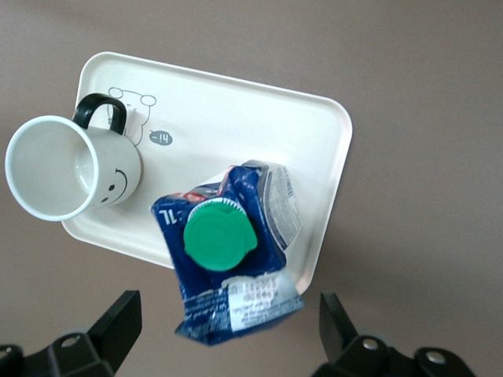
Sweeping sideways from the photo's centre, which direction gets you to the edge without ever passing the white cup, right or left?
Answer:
Right.
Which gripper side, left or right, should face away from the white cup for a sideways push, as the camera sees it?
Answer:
Right.
